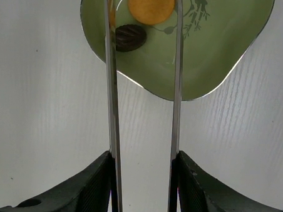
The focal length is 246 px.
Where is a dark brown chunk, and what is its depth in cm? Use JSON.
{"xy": [130, 38], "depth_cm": 22.9}
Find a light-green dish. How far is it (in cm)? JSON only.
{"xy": [218, 38], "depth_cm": 23.6}
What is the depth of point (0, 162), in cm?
30.3
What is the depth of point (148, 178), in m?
0.295
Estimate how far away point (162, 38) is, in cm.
24.2
